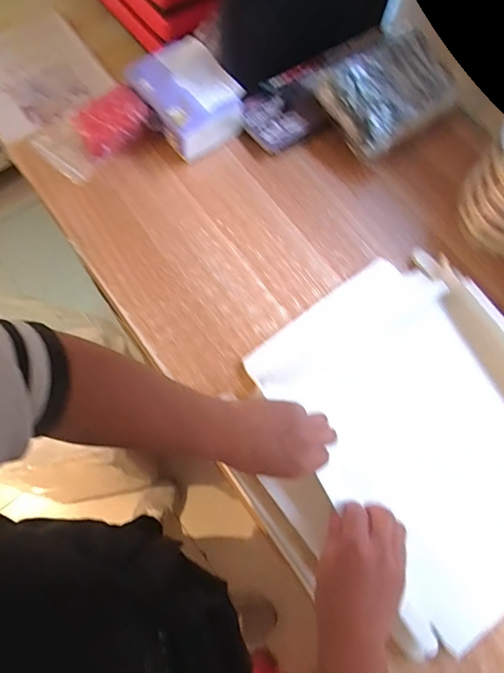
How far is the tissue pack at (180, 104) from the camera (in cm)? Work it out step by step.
Endpoints: (160, 49), (225, 142)
Physical size ≈ 15.8 cm
Size in the image = √((225 - 160)² + (142 - 49)²) = 113 px
Focal length ≈ 450 px
Distance = focal length · physical size / size in the image = 450 · 15.8 / 113 = 62.9 cm
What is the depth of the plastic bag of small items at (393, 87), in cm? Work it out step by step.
Endpoints: (335, 123), (435, 55)
Physical size ≈ 17.1 cm
Size in the image = √((435 - 335)² + (123 - 55)²) = 121 px
Distance = focal length · physical size / size in the image = 450 · 17.1 / 121 = 63.6 cm
